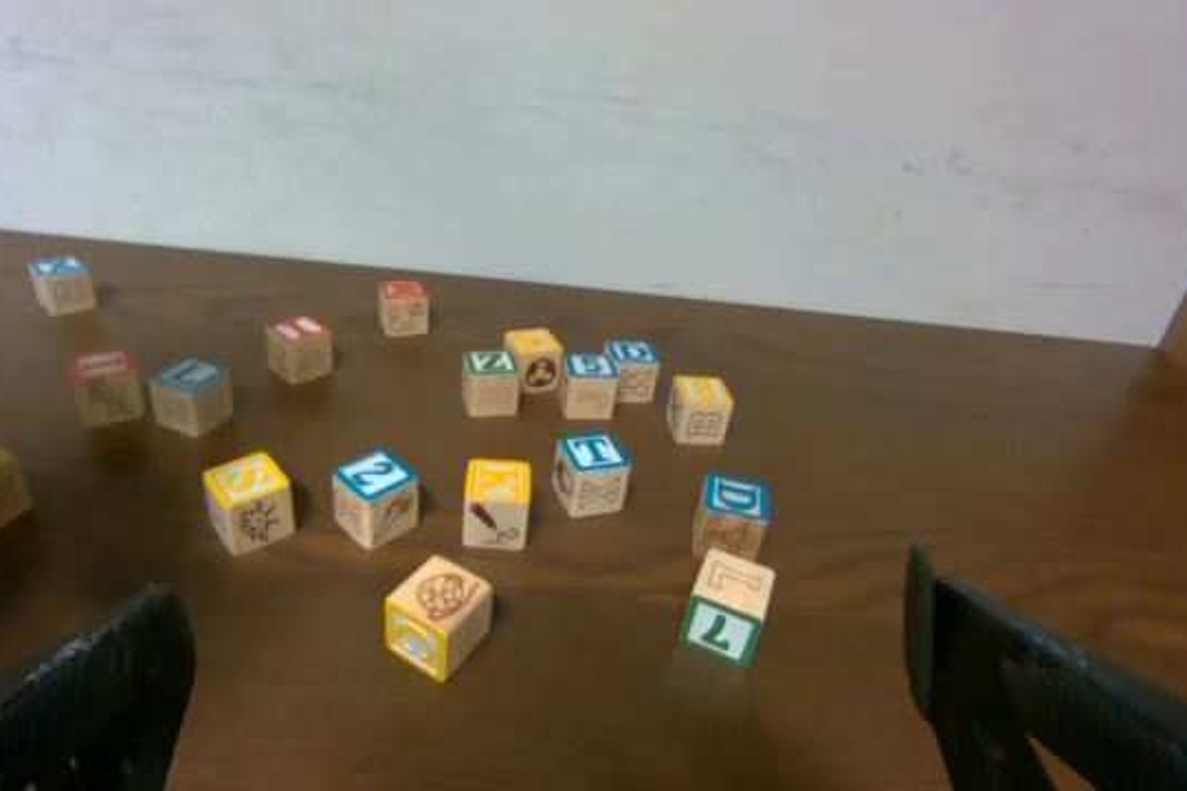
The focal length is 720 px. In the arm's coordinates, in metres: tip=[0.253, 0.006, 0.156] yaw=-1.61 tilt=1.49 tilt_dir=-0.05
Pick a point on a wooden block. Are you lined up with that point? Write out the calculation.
Wooden block: pixel (440, 603)
Spot straight below the gripper: below the image
Error right in the image ≈ -0.030 m
Error up in the image ≈ 0.131 m
Image right, in the arm's axes = (cos(yaw), sin(yaw)) = (cos(-1.61), sin(-1.61)) = (-0.039, -0.999)
Image up, in the arm's axes = (-sin(yaw), cos(yaw)) = (0.999, -0.039)
Move = error right × image right + error up × image up = -0.030 × (-0.039, -0.999) + 0.131 × (0.999, -0.039) = (0.132, 0.025) m
Target = tip + move = (0.253, 0.006) + (0.132, 0.025) = (0.385, 0.031) m
Distance to move = √(0.132² + 0.025²) = 0.134 m
Lined up (within 0.02 m)? 0.134 ≥ 0.02, so no
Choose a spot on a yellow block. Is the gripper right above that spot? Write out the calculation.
Yellow block: pixel (497, 480)
Spot straight below the gripper: below the image
Error right in the image ≈ -0.013 m
Error up in the image ≈ 0.208 m
Image right, in the arm's axes = (cos(yaw), sin(yaw)) = (cos(-1.61), sin(-1.61)) = (-0.039, -0.999)
Image up, in the arm's axes = (-sin(yaw), cos(yaw)) = (0.999, -0.039)
Move = error right × image right + error up × image up = -0.013 × (-0.039, -0.999) + 0.208 × (0.999, -0.039) = (0.208, 0.005) m
Target = tip + move = (0.253, 0.006) + (0.208, 0.005) = (0.461, 0.011) m
Distance to move = √(0.208² + 0.005²) = 0.208 m
Lined up (within 0.02 m)? 0.208 ≥ 0.02, so no
